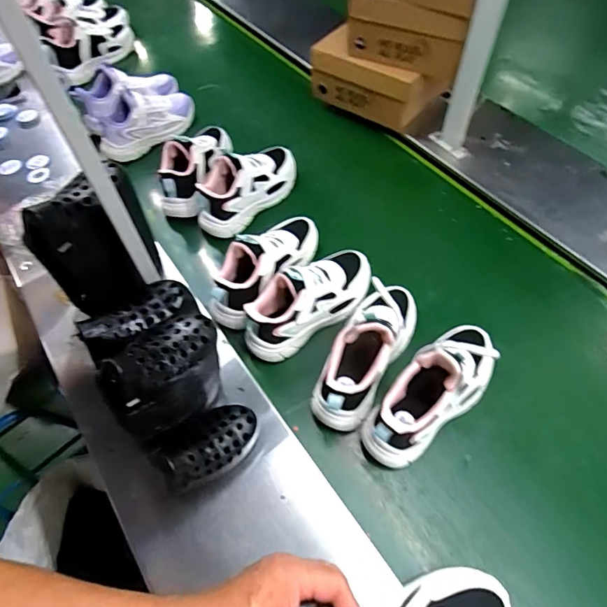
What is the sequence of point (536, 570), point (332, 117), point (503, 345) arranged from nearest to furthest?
point (536, 570), point (503, 345), point (332, 117)

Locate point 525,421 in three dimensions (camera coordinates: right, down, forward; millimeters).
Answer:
(307, 163, 600)

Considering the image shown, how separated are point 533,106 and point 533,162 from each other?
153.6cm

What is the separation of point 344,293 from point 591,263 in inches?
17.03

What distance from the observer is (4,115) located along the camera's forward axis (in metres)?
1.025

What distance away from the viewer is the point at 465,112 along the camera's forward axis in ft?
2.766

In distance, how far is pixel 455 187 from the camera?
84.7cm

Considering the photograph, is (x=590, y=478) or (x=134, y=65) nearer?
(x=590, y=478)

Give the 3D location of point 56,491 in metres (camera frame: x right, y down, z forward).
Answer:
(-0.647, 0.495, 1.140)

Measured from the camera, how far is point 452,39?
787 mm

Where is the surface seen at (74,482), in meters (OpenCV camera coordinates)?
(-0.607, 0.474, 1.152)

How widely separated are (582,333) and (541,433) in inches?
7.45

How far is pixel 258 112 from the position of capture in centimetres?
111.0

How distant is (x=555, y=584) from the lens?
1.657 ft

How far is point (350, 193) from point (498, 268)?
12.00 inches

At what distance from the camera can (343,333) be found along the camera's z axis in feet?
1.902

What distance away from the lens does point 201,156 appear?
840 millimetres

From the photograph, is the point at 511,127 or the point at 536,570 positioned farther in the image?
the point at 511,127

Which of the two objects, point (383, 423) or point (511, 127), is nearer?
point (383, 423)

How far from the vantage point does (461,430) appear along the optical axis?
0.605 m

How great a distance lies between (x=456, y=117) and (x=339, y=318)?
1.610 feet

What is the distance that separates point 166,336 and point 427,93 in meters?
0.770

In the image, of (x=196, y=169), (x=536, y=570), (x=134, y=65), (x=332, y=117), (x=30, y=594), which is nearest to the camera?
(x=30, y=594)
